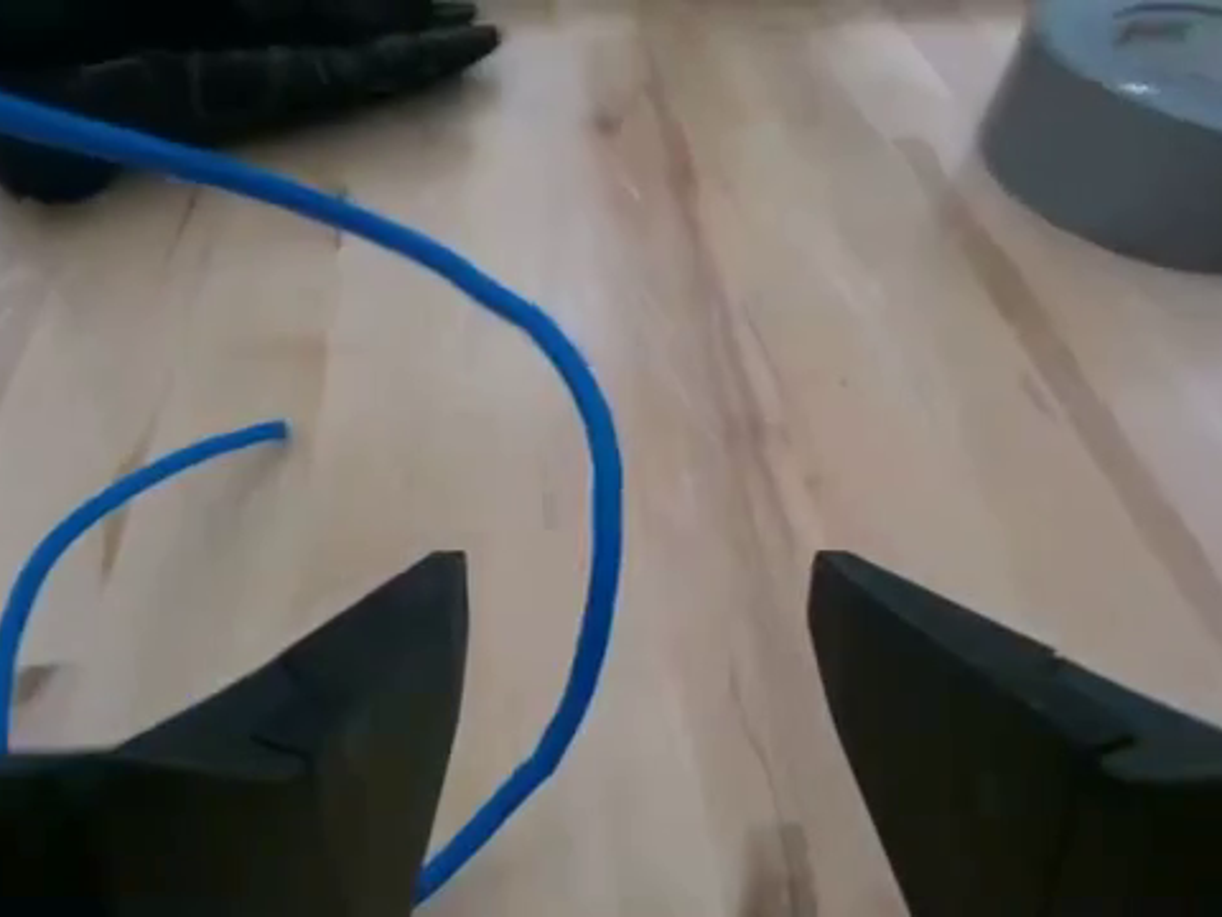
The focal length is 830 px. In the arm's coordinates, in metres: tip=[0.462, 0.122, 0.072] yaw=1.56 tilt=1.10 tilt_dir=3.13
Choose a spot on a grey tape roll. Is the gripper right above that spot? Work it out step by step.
Grey tape roll: at (1187, 126)
Where the gripper would land: (617, 809)
Gap right in the image ≈ 0.188 m
Gap up in the image ≈ 0.198 m
Image right, in the arm's axes = (cos(yaw), sin(yaw)) = (cos(1.56), sin(1.56)) = (0.011, 1.000)
Image up, in the arm's axes = (-sin(yaw), cos(yaw)) = (-1.000, 0.011)
Move = gap right × image right + gap up × image up = 0.188 × (0.011, 1.000) + 0.198 × (-1.000, 0.011) = (-0.196, 0.190) m
Goal = tip + move = (0.462, 0.122) + (-0.196, 0.190) = (0.266, 0.312) m
Distance to move = √((-0.196)² + 0.190²) = 0.273 m
Lined up (within 0.02 m)? 0.273 ≥ 0.02, so no
